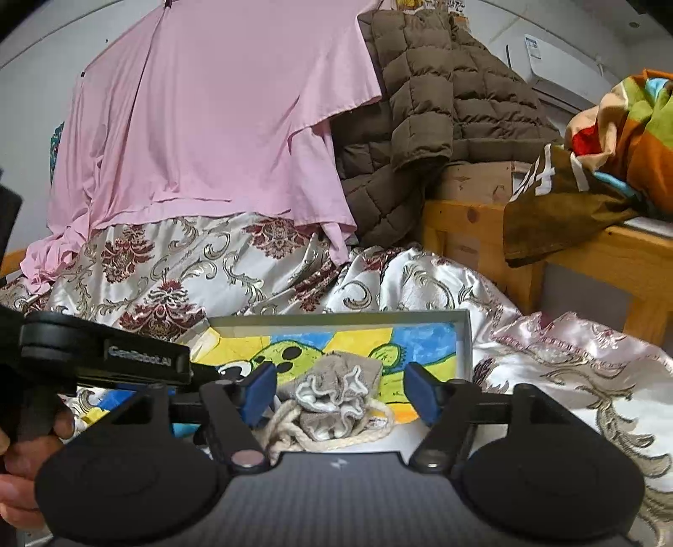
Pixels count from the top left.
(1) Give the pixel coordinates of the crumpled beige pouch.
Solution: (337, 394)
